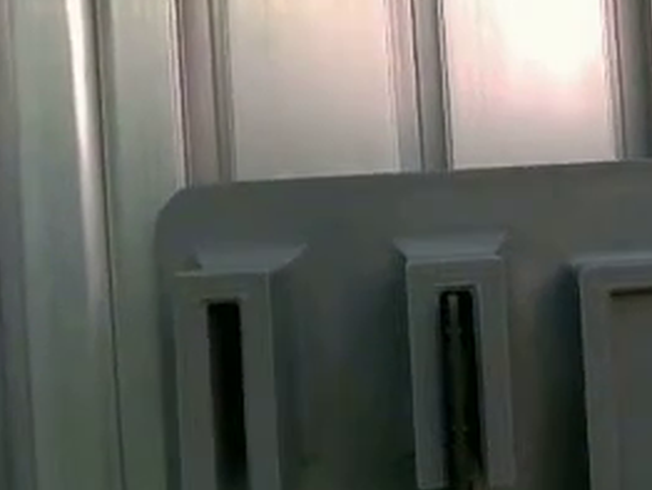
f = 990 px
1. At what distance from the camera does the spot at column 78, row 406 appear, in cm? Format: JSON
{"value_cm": 18.6}
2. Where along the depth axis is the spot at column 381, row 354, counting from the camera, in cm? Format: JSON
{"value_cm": 17.5}
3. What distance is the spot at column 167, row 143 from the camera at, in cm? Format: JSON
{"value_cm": 18.4}
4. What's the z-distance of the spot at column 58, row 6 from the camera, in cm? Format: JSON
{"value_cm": 18.5}
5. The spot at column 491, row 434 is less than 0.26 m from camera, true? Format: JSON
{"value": true}
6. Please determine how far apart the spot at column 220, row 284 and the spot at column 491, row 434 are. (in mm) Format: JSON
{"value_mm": 47}
